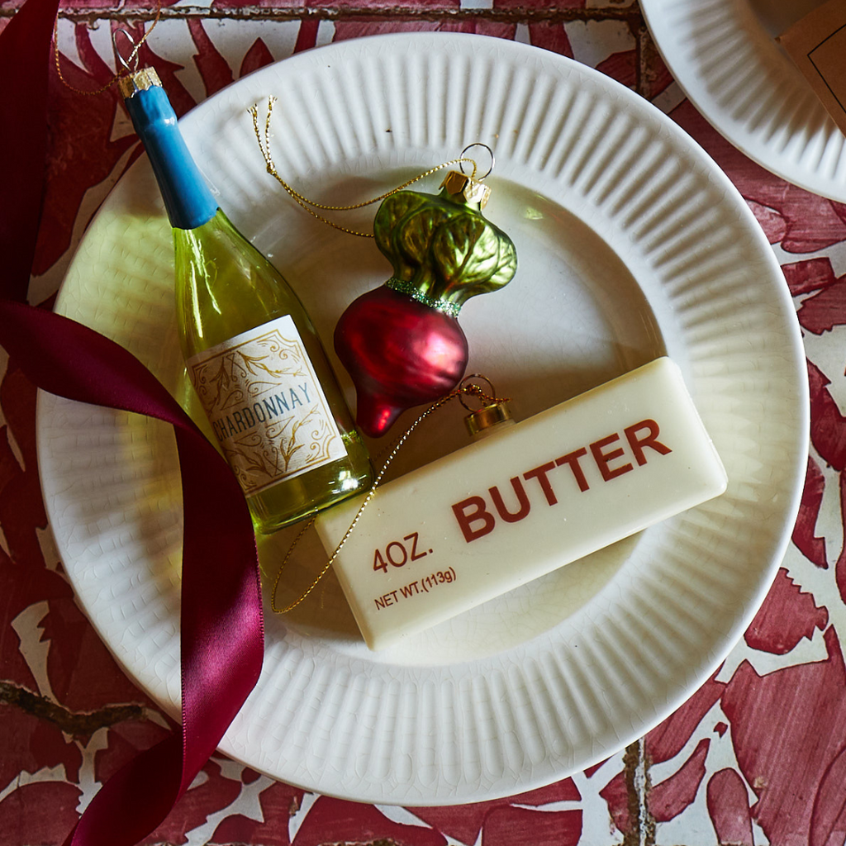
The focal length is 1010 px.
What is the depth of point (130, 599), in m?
0.284
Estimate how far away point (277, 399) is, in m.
0.261
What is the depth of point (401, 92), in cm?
28.3
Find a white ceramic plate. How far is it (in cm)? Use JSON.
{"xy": [535, 341], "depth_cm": 29.2}
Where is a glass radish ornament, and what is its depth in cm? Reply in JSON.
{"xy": [420, 297], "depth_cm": 26.6}
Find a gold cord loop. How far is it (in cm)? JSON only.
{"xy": [392, 454], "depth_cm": 28.7}
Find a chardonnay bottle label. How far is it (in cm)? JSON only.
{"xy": [266, 404], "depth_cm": 26.1}
